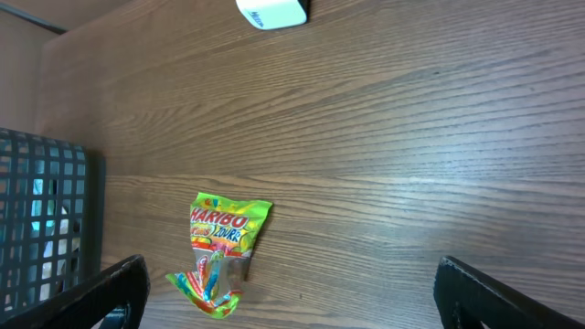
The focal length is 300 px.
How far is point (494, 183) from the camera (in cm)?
28.5
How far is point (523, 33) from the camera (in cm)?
28.4
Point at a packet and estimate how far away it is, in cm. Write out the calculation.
Pixel: (226, 219)
Edges: (197, 305), (232, 200)
Apparent size = sqrt((232 - 197)**2 + (305 - 200)**2) = 111 px
Physical size ~ 14.6 cm
Depth = focal length * physical size / apparent size = 300 * 14.6 / 111 = 39.5 cm
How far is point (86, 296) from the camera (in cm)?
6.8
